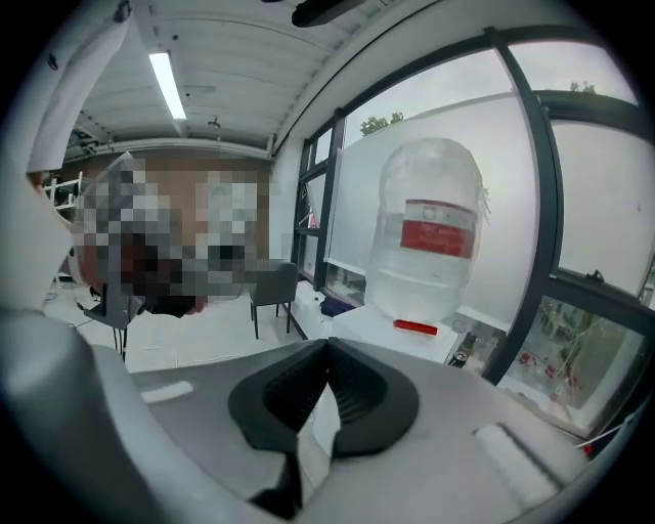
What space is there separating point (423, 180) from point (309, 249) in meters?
2.07

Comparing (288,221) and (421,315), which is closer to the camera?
(421,315)

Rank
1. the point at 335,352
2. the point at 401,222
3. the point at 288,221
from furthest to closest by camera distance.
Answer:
1. the point at 288,221
2. the point at 401,222
3. the point at 335,352

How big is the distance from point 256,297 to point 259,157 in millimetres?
2797

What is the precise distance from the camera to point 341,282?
161.2 cm

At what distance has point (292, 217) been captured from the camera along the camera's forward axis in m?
2.38

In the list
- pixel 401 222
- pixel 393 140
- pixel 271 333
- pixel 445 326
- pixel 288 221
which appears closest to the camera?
pixel 401 222

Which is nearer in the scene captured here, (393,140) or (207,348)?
(393,140)

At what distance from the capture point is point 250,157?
2.50 meters

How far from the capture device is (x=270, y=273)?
1.13 m

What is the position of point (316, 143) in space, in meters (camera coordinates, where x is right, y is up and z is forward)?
(-0.156, 1.790, 2.020)

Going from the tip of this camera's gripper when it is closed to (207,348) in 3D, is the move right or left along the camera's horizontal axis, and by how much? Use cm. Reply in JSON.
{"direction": "left", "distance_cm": 105.9}

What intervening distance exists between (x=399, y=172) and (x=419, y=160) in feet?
0.16

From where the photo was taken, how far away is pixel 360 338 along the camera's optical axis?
340mm

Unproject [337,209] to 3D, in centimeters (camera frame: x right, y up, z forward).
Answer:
(10.7, 54.8, 157.8)

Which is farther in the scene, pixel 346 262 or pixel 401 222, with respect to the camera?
pixel 346 262

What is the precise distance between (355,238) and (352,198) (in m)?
0.39

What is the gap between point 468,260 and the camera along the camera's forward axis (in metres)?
0.26

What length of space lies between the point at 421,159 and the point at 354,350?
364 millimetres

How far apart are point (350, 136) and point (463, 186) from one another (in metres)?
1.67

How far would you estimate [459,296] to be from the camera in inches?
10.70

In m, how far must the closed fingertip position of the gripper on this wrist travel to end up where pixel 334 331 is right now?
0.36

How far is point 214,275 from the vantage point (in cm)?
13.4

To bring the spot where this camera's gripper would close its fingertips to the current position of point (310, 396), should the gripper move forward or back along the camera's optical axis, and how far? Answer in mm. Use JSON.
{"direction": "back", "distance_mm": 26}

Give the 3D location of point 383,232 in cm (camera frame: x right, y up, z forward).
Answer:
(12.8, 6.5, 33.8)

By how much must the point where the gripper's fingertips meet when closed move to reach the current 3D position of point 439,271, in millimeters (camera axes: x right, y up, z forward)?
(224, 33, 153)

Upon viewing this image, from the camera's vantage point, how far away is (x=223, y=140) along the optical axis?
2.07 m
